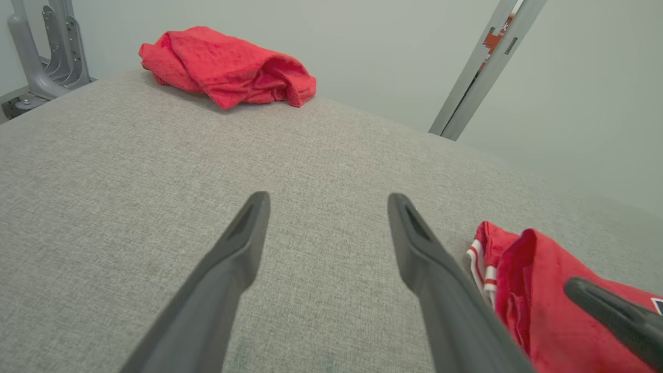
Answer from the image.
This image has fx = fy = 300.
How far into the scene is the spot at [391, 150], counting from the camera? 346 millimetres.
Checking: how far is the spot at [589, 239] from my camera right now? 318 millimetres.
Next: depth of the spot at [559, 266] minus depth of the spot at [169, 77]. -118 millimetres.
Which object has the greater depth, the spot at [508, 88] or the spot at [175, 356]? The spot at [508, 88].
